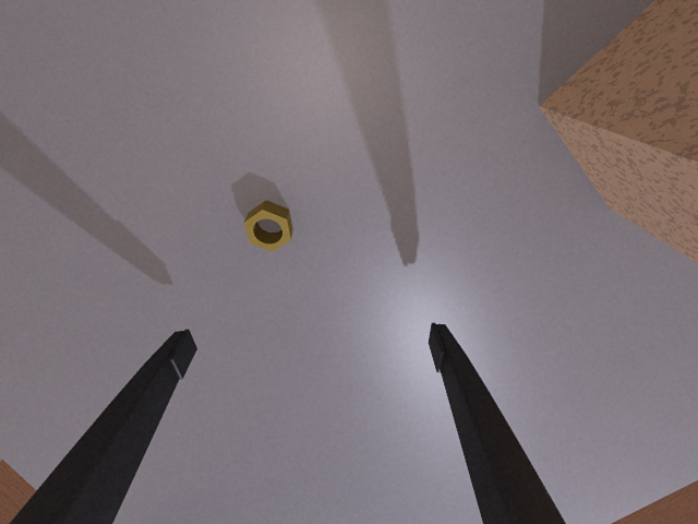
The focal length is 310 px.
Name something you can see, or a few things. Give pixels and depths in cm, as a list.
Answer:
- nut (265, 236): 12.5 cm

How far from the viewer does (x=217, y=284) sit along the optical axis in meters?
0.143

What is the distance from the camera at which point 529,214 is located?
0.129 meters

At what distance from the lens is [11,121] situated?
0.100m

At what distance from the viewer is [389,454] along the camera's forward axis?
25.6 centimetres

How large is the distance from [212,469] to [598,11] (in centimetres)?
34.7

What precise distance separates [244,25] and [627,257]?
0.180 meters

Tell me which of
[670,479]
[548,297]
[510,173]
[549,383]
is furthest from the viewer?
[670,479]

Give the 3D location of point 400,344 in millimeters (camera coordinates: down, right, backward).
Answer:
(46, 29, -174)

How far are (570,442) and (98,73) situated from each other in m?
0.369

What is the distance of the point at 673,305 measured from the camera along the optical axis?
0.544 ft

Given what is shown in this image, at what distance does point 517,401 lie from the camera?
21.6cm

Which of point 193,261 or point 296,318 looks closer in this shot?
point 193,261

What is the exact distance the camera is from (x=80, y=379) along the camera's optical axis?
17.9cm

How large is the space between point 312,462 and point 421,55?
0.932 feet

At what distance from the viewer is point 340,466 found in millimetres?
265

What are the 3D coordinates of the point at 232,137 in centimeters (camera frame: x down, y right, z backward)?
(-4.2, -3.9, -10.6)

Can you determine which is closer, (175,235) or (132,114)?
(132,114)
